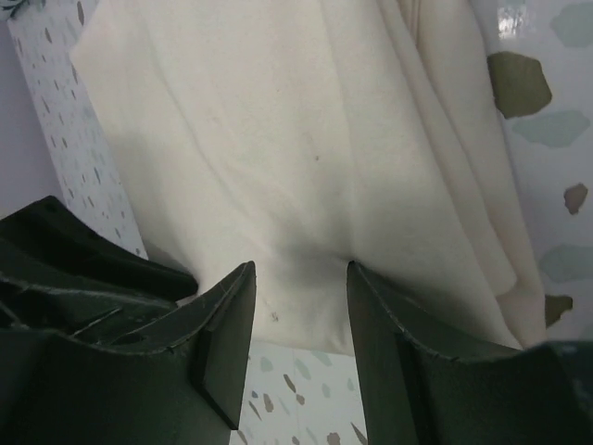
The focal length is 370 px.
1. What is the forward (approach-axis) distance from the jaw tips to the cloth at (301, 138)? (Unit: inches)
1.3 inches
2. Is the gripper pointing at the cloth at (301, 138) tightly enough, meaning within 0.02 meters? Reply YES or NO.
NO
